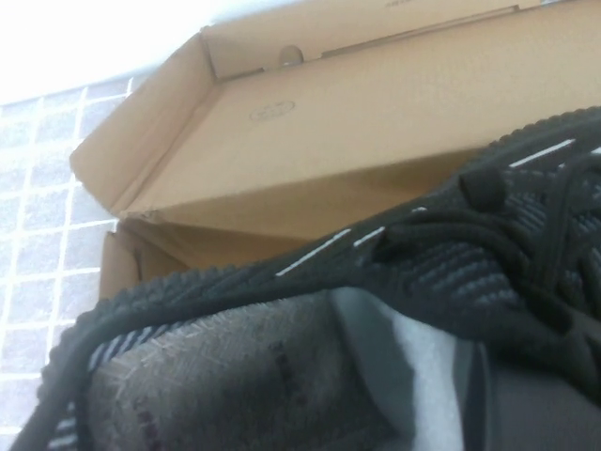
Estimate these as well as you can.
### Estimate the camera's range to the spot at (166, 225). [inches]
12.1 inches

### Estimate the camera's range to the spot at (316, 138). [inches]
12.1 inches

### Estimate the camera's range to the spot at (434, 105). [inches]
11.7 inches

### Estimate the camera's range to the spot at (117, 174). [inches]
12.2 inches

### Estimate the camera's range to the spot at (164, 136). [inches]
14.1 inches

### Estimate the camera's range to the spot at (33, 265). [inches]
18.6 inches

